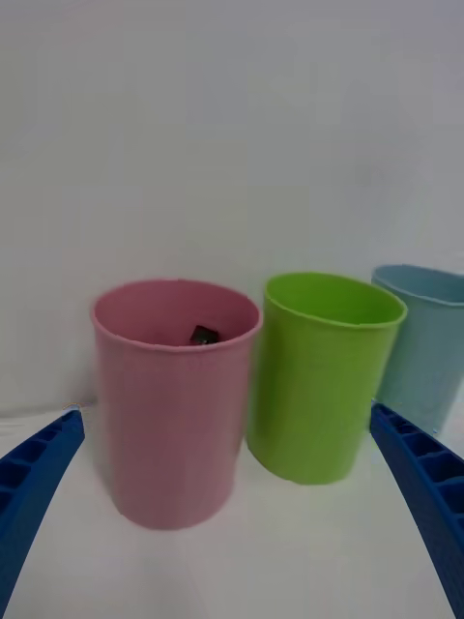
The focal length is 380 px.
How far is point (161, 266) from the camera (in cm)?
50.6
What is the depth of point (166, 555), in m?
0.367
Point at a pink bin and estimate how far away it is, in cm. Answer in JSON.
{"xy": [178, 406], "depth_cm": 32.3}
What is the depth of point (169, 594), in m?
0.334
